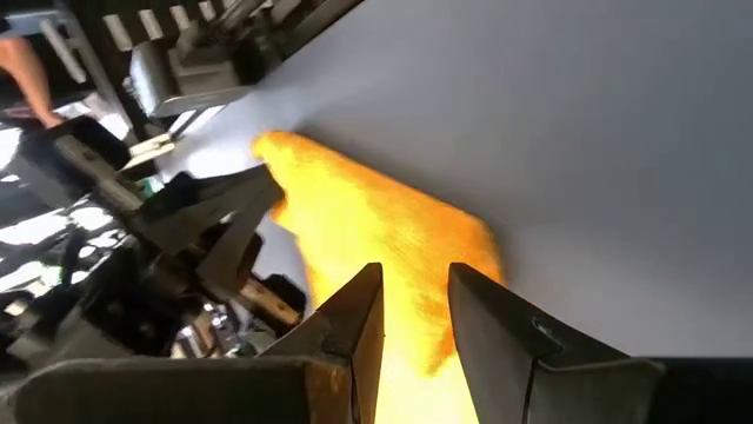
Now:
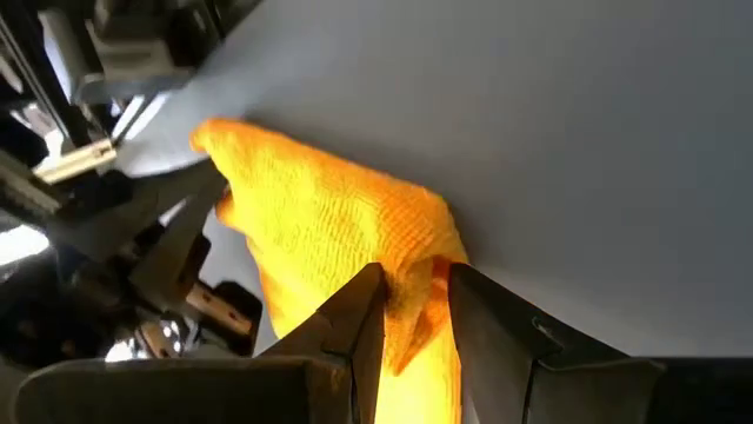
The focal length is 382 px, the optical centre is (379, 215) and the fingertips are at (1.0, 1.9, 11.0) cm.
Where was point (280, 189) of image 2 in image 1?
[329, 199]
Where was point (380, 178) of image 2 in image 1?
[422, 199]
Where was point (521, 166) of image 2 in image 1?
[556, 198]
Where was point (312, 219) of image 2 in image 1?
[357, 228]
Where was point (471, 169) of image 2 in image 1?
[509, 194]
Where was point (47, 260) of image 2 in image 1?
[129, 250]
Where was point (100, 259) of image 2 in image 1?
[173, 253]
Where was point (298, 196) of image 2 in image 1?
[345, 207]
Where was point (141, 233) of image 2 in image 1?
[206, 231]
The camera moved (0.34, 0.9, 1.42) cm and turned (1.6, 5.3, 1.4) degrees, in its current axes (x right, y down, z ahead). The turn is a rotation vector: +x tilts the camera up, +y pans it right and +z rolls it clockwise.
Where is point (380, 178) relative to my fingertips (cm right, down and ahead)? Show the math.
Match in image 1: (422, 199)
Lens distortion: small
Without the rotation = (422, 199) rotated by (-1.6, -5.3, -1.4) degrees = (386, 209)
Parallax in y = 209 - 178 = 31 px
Pixels from centre = 209 - 215 = -6 px
Depth = (focal length * move down - pixels from centre * move ahead) / parallax = (382 * 0.9 - (-6) * 1.42) / 31 = (343.8 - (-8.52)) / 31 = 352.32 / 31 = 11.4 cm
Right of the camera = (x - centre x) * depth / focal length = (380 - 379) * 11.4 / 382 = 0.0 cm
Down from the camera = (y - centre y) * depth / focal length = (178 - 215) * 11.4 / 382 = -1.1 cm
Offset = (right, down, depth) - fingertips = (0.0, -1.1, 11.4) - (1.0, 1.9, 11.0) = (-1.0, -3.0, 0.4) cm
Would closing now pinch that exact spot? no
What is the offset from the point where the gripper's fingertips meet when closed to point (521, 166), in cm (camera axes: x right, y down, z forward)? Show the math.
Match in image 1: (556, 198)
Lens distortion: small
Without the rotation = (556, 198) rotated by (-1.6, -5.3, -1.4) degrees = (514, 205)
Parallax in y = 205 - 166 = 39 px
Pixels from centre = 205 - 215 = -10 px
Depth = (focal length * move down - pixels from centre * move ahead) / parallax = (382 * 0.9 - (-10) * 1.42) / 39 = (343.8 - (-14.2)) / 39 = 358 / 39 = 9.2 cm
Right of the camera = (x - centre x) * depth / focal length = (521 - 379) * 9.2 / 382 = 3.4 cm
Down from the camera = (y - centre y) * depth / focal length = (166 - 215) * 9.2 / 382 = -1.2 cm
Offset = (right, down, depth) - fingertips = (3.4, -1.2, 9.2) - (1.0, 1.9, 11.0) = (2.4, -3.1, -1.8) cm
Would closing now pinch that exact spot? no
